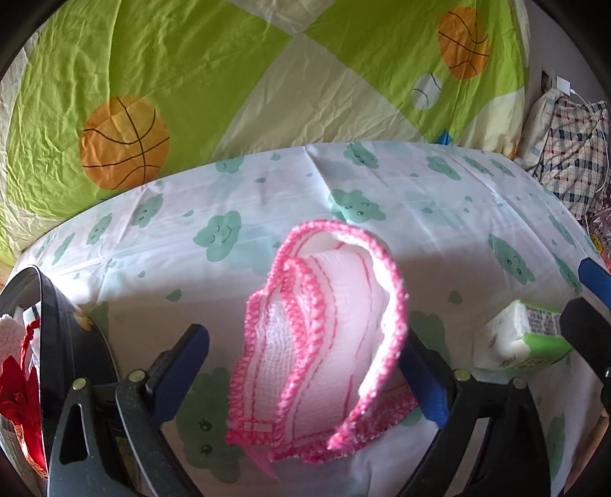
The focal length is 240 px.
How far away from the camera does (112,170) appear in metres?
0.236

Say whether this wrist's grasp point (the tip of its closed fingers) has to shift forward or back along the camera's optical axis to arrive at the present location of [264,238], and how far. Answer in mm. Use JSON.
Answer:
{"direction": "forward", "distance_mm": 60}

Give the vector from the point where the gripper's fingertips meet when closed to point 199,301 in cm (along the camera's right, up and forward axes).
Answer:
(-7.0, 0.6, 2.3)

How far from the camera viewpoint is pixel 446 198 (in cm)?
21.6

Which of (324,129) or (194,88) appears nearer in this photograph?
(194,88)

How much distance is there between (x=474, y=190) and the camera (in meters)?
0.229

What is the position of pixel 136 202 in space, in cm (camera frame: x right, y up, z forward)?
(-22.3, 8.1, 25.9)

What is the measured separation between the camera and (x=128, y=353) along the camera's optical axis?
0.413ft

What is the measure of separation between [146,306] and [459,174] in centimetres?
39.3

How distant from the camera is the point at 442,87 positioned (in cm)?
24.7

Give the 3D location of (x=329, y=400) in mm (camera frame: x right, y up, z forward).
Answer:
(11, -49, 72)

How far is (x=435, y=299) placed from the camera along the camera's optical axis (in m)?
0.139

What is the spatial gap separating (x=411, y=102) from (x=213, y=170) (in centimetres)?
32.1

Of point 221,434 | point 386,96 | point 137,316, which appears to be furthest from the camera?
point 386,96

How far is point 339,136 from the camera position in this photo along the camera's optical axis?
1.039 feet

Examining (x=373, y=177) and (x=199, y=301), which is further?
(x=373, y=177)

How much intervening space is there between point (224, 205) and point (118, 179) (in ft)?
0.662

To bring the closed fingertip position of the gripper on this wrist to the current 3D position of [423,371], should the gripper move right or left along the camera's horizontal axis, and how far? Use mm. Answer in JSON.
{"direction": "right", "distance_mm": 48}

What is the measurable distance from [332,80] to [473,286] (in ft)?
0.973

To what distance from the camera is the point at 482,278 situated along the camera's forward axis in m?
0.145

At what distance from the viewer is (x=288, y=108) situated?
267 mm

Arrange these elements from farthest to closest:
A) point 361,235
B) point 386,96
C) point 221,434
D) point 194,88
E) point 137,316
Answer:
point 386,96
point 194,88
point 137,316
point 221,434
point 361,235

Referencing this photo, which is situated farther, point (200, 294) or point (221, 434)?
point (200, 294)

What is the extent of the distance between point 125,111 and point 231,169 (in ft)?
0.562

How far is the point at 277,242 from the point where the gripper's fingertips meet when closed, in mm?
77

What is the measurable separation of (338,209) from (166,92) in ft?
0.807

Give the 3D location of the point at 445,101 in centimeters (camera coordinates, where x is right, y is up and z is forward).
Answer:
(24.9, 27.2, 26.7)
